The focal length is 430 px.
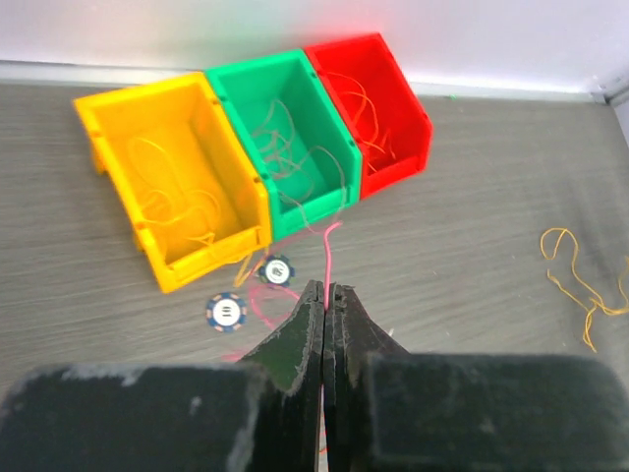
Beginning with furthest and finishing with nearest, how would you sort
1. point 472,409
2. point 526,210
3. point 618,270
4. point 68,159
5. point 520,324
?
point 618,270 → point 526,210 → point 520,324 → point 68,159 → point 472,409

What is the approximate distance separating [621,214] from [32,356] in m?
0.92

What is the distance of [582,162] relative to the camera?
760mm

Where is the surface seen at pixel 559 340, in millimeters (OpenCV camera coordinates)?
(371, 158, 618)

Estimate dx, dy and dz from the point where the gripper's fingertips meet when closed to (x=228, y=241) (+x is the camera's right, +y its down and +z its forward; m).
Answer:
(-0.089, -0.013, 0.274)

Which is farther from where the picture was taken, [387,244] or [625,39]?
[625,39]

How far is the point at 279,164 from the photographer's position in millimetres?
511

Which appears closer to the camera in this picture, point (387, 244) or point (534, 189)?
point (387, 244)

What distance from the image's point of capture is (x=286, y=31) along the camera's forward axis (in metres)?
0.50

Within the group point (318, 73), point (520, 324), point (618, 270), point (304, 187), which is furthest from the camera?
point (618, 270)

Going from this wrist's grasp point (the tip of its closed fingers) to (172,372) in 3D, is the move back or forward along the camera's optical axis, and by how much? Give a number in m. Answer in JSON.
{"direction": "back", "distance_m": 0.115}

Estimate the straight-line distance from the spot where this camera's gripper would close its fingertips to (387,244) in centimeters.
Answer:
41.0

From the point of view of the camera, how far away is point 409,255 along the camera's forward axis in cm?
55.6

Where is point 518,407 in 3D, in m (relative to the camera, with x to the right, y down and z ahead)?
(0.015, 0.013, 0.031)

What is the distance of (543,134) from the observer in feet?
2.42

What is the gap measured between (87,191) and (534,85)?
2.484ft

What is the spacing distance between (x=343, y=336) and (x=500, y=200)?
0.63 meters

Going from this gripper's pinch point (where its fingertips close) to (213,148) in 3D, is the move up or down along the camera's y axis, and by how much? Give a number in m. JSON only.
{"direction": "up", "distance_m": 0.111}

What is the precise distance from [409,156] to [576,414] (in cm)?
55.4

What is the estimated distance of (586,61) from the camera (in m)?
0.72

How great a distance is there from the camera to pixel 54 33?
1.407 feet

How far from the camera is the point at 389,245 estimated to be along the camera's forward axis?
54.9 centimetres

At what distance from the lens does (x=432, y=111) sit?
2.117 ft

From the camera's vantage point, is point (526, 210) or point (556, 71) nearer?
point (526, 210)

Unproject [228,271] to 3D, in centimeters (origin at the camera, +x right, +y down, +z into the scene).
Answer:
(-9.2, 3.9, 46.3)

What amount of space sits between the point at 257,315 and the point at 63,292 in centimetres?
18.4

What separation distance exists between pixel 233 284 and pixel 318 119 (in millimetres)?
210
